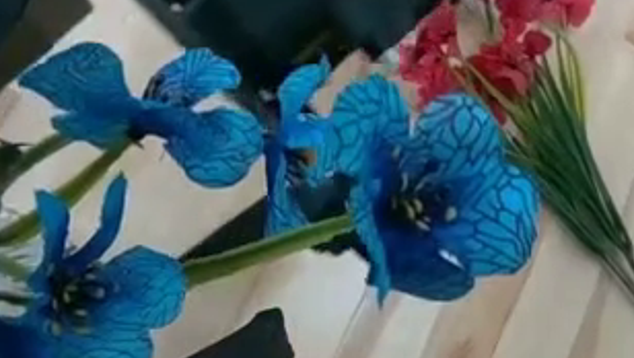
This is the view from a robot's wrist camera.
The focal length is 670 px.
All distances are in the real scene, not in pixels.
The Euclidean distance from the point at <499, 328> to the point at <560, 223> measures 0.077 m.
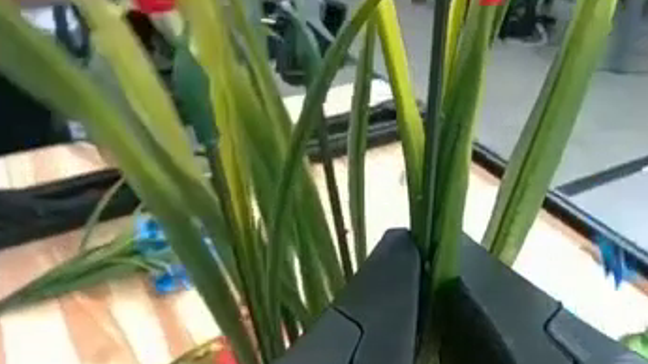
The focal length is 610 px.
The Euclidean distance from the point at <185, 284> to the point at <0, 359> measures 0.152 m.
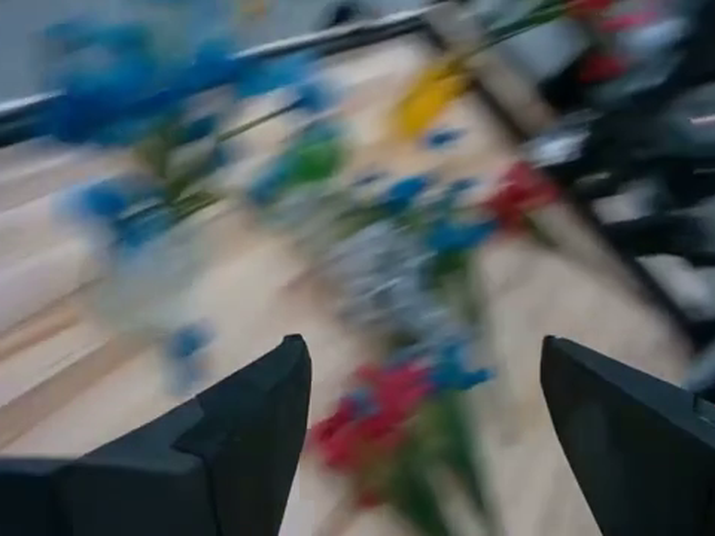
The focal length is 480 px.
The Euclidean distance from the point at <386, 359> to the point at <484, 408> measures 0.129 m.
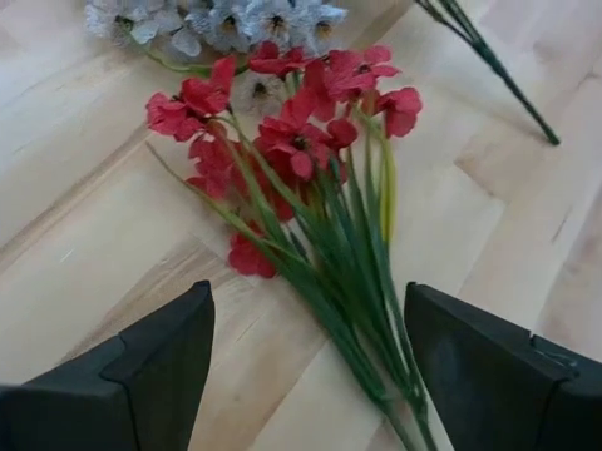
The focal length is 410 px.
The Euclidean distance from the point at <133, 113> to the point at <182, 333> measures 0.173 m.
